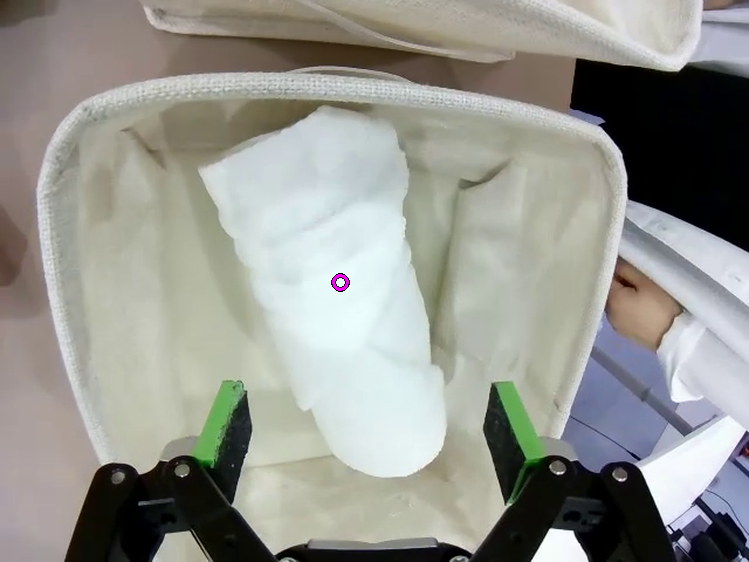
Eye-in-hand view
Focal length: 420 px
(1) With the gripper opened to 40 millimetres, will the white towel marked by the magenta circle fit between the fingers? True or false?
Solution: False.
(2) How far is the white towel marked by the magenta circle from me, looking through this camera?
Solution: Around 169 millimetres.
